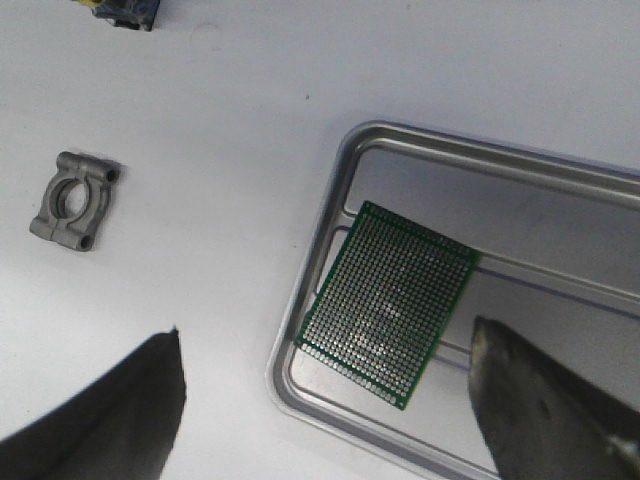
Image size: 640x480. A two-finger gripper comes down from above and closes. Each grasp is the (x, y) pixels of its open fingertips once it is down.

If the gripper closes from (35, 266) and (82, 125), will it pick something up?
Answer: Yes

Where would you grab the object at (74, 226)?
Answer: [[53, 257], [82, 142]]

